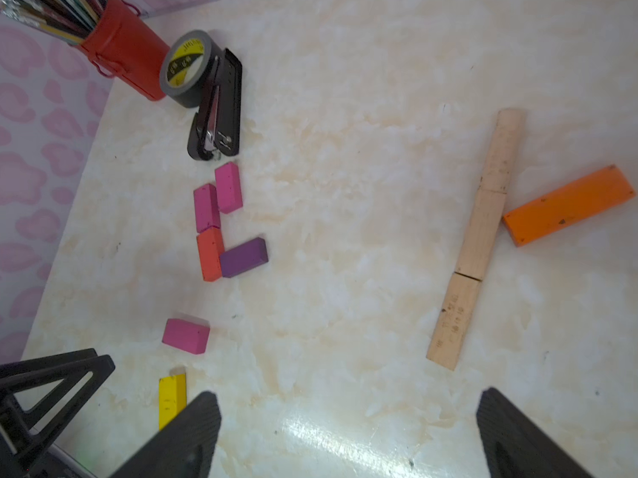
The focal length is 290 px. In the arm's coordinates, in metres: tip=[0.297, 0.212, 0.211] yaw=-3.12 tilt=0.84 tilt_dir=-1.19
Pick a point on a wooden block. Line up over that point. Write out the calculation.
Wooden block: at (464, 288)
Going straight down, the gripper lands at: (421, 366)
Gap right in the image ≈ 0.044 m
Gap up in the image ≈ 0.061 m
Image right, in the arm's axes = (cos(yaw), sin(yaw)) = (cos(-3.12), sin(-3.12)) = (-1.000, -0.022)
Image up, in the arm's axes = (-sin(yaw), cos(yaw)) = (0.022, -1.000)
Move = gap right × image right + gap up × image up = 0.044 × (-1.000, -0.022) + 0.061 × (0.022, -1.000) = (-0.043, -0.062) m
New position = tip + move = (0.297, 0.212) + (-0.043, -0.062) = (0.254, 0.150) m
Length of the move = √((-0.043)² + (-0.062)²) = 0.075 m
Already lined up (within 0.02 m)? 0.075 ≥ 0.02, so no
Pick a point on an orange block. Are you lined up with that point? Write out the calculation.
Orange block: at (600, 190)
Going straight down, the gripper lands at: (421, 366)
Gap right in the image ≈ 0.154 m
Gap up in the image ≈ 0.129 m
Image right, in the arm's axes = (cos(yaw), sin(yaw)) = (cos(-3.12), sin(-3.12)) = (-1.000, -0.022)
Image up, in the arm's axes = (-sin(yaw), cos(yaw)) = (0.022, -1.000)
Move = gap right × image right + gap up × image up = 0.154 × (-1.000, -0.022) + 0.129 × (0.022, -1.000) = (-0.151, -0.132) m
New position = tip + move = (0.297, 0.212) + (-0.151, -0.132) = (0.146, 0.080) m
Length of the move = √((-0.151)² + (-0.132)²) = 0.201 m
Lined up (within 0.02 m)? 0.201 ≥ 0.02, so no
